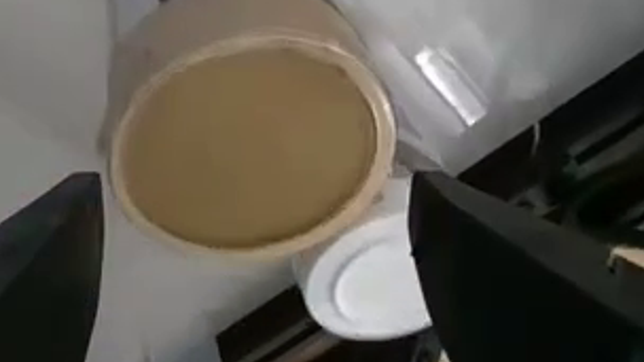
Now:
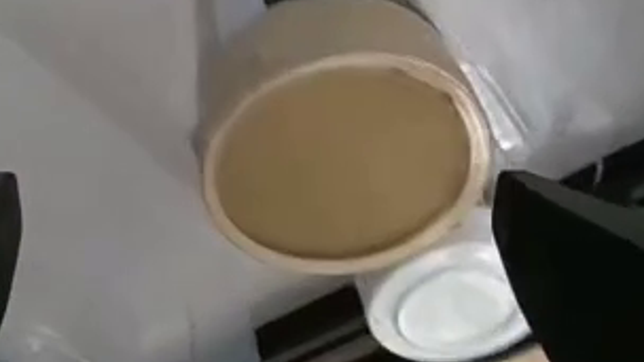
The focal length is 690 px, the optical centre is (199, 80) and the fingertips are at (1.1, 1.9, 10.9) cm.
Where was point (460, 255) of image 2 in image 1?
[386, 227]
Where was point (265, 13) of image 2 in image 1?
[159, 8]
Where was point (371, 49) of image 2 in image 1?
[258, 31]
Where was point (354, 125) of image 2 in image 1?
[255, 109]
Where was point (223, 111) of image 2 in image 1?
[120, 108]
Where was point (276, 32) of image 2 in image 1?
[166, 25]
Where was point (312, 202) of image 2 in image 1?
[227, 191]
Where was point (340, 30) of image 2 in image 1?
[228, 16]
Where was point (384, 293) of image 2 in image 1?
[317, 273]
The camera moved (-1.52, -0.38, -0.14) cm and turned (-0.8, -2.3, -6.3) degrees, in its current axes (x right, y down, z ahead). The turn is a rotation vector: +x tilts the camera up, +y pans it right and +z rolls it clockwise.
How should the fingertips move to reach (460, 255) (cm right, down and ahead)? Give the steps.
Match in image 1: (386, 227)
Lens distortion: small
Corrected for the turn = (386, 227) rotated by (0.8, 2.3, 6.3) degrees = (398, 240)
Parallax in x = 398 - 460 = -62 px
Pixels from centre = 398 - 199 = 199 px
Depth = (focal length · move right - pixels from centre · move ahead) / parallax = (690 · (-1.52) - 199 · (-0.14)) / (-62) = (-1048.8 - (-27.86)) / (-62) = -1020.94 / (-62) = 16.5 cm
Right of the camera = (x - centre x) · depth / focal length = (460 - 199) · 16.5 / 690 = 6.2 cm
Down from the camera = (y - centre y) · depth / focal length = (255 - 80) · 16.5 / 690 = 4.2 cm
Offset = (right, down, depth) - fingertips = (6.2, 4.2, 16.5) - (1.1, 1.9, 10.9) = (5.1, 2.3, 5.6) cm
Between the fingers? no
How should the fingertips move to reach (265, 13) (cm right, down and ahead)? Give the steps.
Match in image 1: (159, 8)
Lens distortion: small
Corrected for the turn = (159, 8) rotated by (0.8, 2.3, 6.3) degrees = (195, -4)
Parallax in x = 195 - 265 = -70 px
Pixels from centre = 195 - 199 = -4 px
Depth = (focal length · move right - pixels from centre · move ahead) / parallax = (690 · (-1.52) - (-4) · (-0.14)) / (-70) = (-1048.8 - 0.56) / (-70) = -1049.36 / (-70) = 15.0 cm
Right of the camera = (x - centre x) · depth / focal length = (265 - 199) · 15.0 / 690 = 1.4 cm
Down from the camera = (y - centre y) · depth / focal length = (13 - 80) · 15.0 / 690 = -1.5 cm
Offset = (right, down, depth) - fingertips = (1.4, -1.5, 15.0) - (1.1, 1.9, 10.9) = (0.3, -3.4, 4.1) cm
Between the fingers? no
